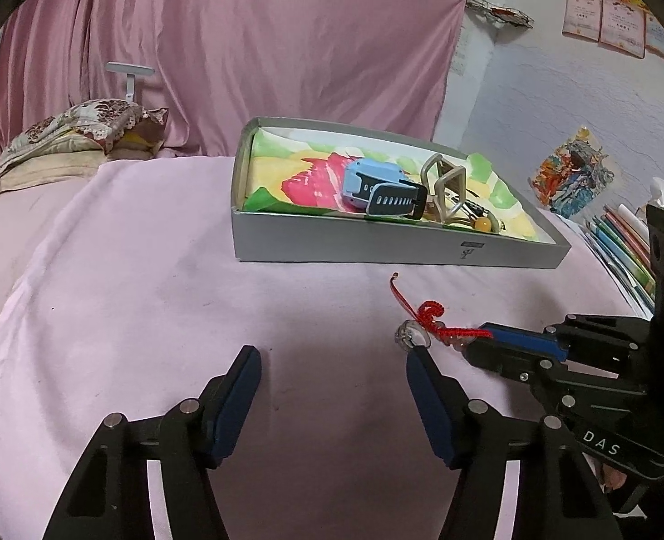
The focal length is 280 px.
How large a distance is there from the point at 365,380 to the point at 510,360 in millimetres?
77

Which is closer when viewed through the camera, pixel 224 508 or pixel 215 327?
pixel 224 508

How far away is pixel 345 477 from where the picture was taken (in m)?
0.09

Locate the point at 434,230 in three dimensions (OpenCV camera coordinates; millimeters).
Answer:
(66, -26, 170)

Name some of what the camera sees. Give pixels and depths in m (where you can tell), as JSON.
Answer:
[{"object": "pink curtain", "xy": [240, 55], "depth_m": 0.831}, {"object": "bracelet", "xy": [433, 319]}, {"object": "ring", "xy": [410, 335]}]

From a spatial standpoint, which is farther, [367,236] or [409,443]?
[367,236]

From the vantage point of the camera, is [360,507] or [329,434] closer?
[360,507]

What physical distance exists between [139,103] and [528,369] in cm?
137.6

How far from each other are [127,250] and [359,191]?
0.17m

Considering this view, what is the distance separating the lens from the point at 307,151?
1.054ft

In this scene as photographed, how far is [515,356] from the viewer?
0.12 metres

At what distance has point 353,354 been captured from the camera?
13.4 cm

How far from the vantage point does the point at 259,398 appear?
4.26 inches

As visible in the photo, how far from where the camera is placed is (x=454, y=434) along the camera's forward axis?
0.06 metres

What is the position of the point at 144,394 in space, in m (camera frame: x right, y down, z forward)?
(-0.083, 0.054, 0.094)

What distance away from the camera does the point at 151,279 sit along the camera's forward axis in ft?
0.46

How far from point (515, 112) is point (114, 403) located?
1.43 metres

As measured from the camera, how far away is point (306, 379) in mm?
120
